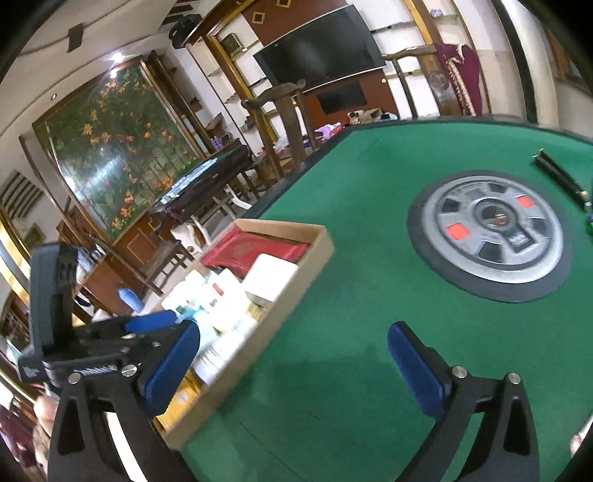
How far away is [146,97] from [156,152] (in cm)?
90.9

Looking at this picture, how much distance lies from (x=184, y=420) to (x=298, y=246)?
232mm

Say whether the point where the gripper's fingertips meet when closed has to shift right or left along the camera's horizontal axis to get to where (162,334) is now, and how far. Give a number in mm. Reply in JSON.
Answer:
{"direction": "left", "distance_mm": 103}

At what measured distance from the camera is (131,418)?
0.040 metres

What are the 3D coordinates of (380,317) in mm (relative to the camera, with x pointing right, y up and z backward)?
(76, -54, -186)

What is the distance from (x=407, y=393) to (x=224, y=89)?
3.369m

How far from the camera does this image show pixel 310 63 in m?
1.632

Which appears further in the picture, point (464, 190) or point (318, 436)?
point (464, 190)

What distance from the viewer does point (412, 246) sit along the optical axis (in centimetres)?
22.3

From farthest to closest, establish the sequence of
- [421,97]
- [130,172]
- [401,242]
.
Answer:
[130,172], [421,97], [401,242]

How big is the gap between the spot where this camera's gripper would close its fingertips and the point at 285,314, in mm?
98

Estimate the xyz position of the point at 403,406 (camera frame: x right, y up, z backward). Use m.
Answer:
(0.079, -0.107, -0.122)

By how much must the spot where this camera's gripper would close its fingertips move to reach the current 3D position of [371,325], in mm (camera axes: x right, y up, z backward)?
(67, -24, -55)

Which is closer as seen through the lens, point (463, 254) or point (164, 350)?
point (164, 350)

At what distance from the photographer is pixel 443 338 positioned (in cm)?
14.2

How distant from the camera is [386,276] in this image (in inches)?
8.41

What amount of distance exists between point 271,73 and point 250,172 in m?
1.304

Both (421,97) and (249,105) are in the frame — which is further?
(421,97)

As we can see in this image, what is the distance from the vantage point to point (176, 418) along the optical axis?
0.519 ft

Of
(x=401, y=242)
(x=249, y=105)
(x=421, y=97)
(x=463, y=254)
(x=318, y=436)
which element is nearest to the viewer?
(x=318, y=436)

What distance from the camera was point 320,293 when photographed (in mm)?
238

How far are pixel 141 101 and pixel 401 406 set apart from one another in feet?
12.009

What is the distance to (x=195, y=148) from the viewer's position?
285.9 centimetres

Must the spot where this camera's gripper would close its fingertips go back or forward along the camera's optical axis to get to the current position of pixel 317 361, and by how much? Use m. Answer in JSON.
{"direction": "forward", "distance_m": 0.053}

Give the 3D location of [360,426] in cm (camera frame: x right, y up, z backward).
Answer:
(4.8, -12.3, -12.5)

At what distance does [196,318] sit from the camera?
0.827 feet

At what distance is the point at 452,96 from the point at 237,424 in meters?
1.316
